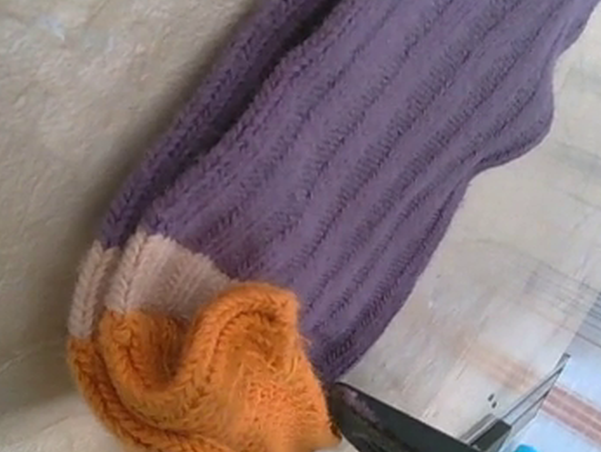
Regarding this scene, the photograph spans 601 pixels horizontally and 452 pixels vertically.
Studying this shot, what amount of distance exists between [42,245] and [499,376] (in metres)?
0.380

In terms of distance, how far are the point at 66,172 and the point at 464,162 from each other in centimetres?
9.9

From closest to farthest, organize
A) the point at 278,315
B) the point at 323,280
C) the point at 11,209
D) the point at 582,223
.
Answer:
1. the point at 11,209
2. the point at 278,315
3. the point at 323,280
4. the point at 582,223

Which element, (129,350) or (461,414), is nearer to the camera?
(129,350)

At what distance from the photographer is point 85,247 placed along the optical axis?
0.285ft

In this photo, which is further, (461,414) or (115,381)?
(461,414)

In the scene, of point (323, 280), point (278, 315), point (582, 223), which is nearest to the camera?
point (278, 315)

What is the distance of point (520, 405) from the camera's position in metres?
0.577

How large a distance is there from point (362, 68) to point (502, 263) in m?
0.188

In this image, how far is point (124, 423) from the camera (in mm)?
87

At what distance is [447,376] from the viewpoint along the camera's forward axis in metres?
0.301

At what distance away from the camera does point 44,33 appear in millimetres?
68

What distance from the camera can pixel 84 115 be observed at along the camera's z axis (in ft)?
0.253

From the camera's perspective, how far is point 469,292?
26.0cm

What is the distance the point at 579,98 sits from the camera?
249mm

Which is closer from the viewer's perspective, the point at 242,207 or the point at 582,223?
the point at 242,207

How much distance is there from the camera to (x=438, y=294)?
22.7 centimetres

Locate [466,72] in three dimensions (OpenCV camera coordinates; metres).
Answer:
(0.031, -0.029, 0.135)

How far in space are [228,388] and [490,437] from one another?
0.444 metres

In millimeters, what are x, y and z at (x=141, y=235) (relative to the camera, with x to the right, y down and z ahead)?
(-21, 1, 86)

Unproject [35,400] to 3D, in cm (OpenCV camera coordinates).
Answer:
(-3.8, 2.5, 9.2)

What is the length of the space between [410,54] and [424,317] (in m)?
0.126

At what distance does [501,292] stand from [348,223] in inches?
7.72
